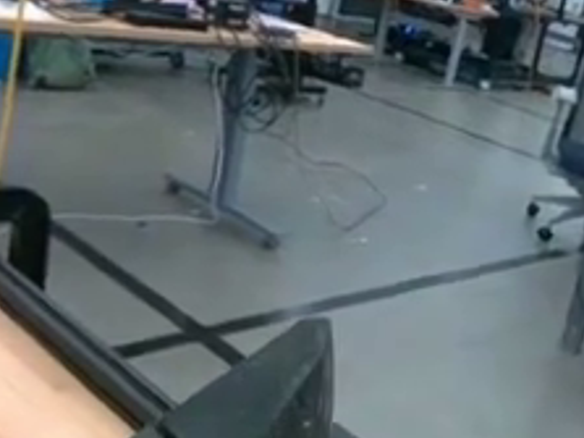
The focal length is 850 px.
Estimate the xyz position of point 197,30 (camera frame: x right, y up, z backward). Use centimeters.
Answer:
(-28.1, 58.3, -266.1)

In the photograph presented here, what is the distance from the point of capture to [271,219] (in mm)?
3439

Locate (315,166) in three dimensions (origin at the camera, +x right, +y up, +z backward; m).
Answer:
(0.132, 0.264, -4.275)

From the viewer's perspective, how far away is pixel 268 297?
2.736m

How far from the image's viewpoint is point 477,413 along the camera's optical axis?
2.260 meters

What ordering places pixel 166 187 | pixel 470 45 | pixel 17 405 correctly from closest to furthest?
1. pixel 17 405
2. pixel 166 187
3. pixel 470 45

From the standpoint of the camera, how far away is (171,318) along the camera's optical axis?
2.500 m

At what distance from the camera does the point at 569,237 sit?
12.598 feet

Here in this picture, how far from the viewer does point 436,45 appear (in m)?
5.901

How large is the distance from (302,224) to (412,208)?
67.7 cm

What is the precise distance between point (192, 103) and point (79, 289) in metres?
2.715

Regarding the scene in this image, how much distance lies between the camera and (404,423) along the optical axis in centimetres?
216.6

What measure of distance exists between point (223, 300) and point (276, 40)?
855 millimetres

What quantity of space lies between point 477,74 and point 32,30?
13.440ft

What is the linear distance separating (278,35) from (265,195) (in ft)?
3.207

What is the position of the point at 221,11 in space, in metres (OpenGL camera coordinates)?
(-0.230, 0.703, -2.914)

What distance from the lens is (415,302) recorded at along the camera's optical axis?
2.905 meters

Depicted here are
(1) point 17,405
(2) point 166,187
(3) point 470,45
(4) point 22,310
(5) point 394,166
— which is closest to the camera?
(1) point 17,405

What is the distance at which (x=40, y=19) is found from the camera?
227.8 cm

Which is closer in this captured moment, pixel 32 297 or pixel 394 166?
pixel 32 297

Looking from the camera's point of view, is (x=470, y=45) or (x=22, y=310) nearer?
(x=22, y=310)

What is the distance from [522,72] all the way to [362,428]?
409.1 centimetres

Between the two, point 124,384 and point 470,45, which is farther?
point 470,45
